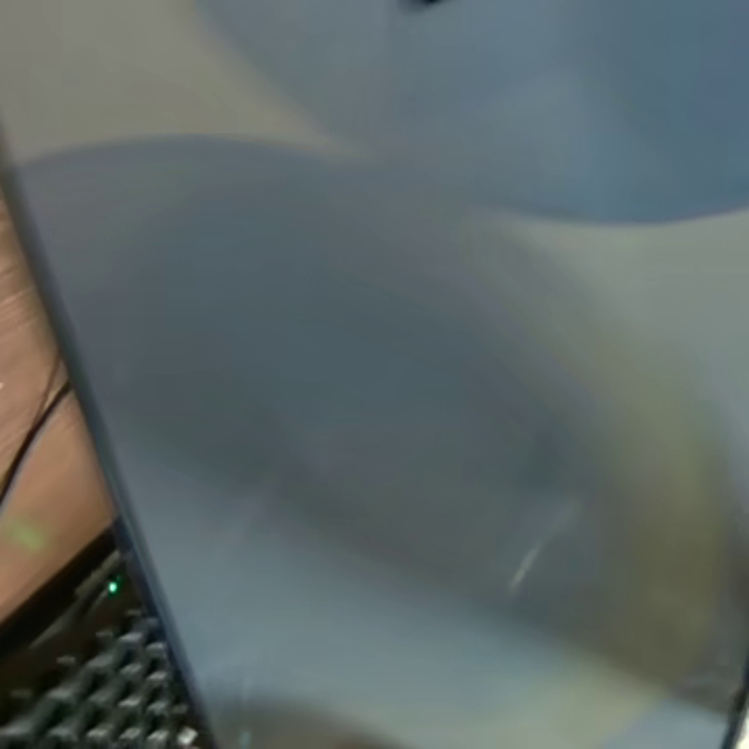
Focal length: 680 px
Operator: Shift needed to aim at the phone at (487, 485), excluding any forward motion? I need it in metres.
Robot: Right: 0.004 m and up: 0.020 m
